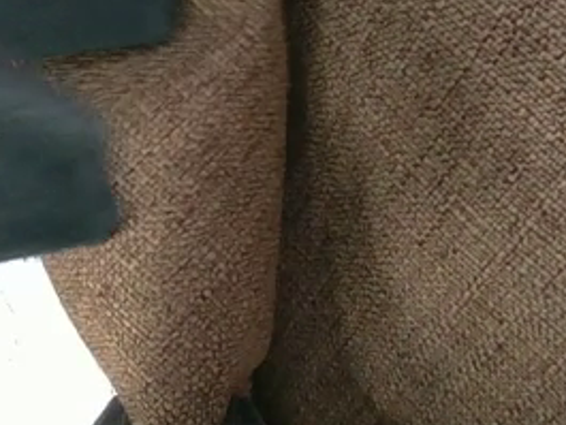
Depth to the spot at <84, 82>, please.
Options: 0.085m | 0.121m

0.121m

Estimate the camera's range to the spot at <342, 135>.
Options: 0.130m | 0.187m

0.130m

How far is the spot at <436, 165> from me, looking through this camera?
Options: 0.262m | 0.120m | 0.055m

0.120m

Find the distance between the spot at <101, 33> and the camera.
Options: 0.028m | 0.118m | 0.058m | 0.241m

0.118m

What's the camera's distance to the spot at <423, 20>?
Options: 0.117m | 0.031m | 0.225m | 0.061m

0.117m

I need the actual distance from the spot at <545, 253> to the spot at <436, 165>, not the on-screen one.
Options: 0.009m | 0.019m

0.019m

